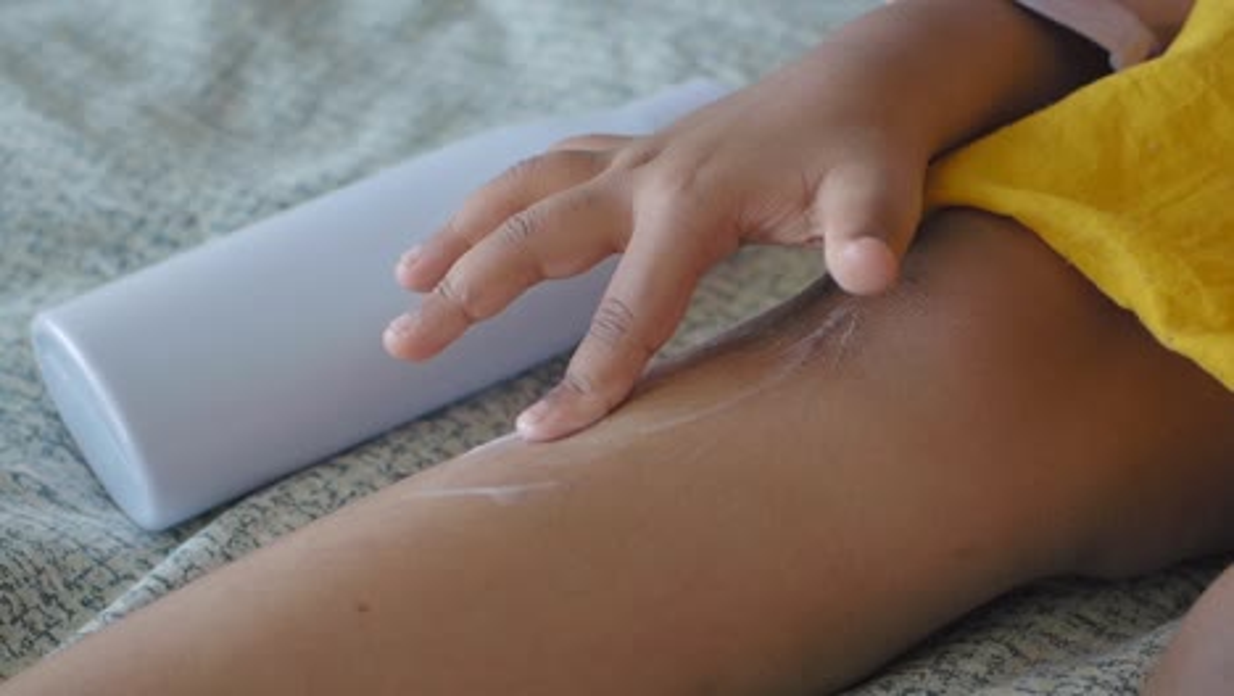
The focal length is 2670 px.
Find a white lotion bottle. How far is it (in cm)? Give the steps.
Location: (296, 330)
Opposite edges: (75, 436), (718, 93)
Size in the image = √((718 − 75)² + (436 − 93)²) = 729 px
True size ≈ 16.5 cm
Distance = focal length × true size ÷ size in the image = 2670 × 16.5 ÷ 729 = 60.4 cm
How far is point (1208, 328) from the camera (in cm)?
51.1
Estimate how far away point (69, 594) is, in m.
0.560
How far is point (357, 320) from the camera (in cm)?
61.0
